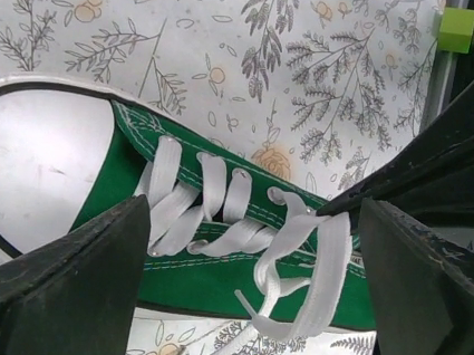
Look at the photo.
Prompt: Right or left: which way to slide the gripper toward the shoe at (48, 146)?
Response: Looks like left.

